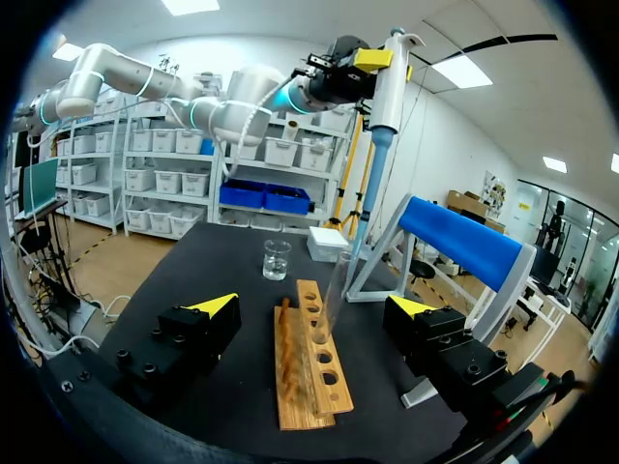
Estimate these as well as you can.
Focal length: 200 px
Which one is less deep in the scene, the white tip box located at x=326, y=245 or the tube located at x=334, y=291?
The tube
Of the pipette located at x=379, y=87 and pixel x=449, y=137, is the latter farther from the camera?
Yes
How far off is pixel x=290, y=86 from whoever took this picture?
~34.0 cm
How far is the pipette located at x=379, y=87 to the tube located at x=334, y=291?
~20.9 cm
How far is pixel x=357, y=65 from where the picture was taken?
~16.3 cm
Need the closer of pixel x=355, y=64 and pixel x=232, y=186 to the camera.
Pixel x=355, y=64
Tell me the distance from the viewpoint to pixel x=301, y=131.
~194.9 cm
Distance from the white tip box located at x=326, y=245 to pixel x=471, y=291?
~279.3 cm
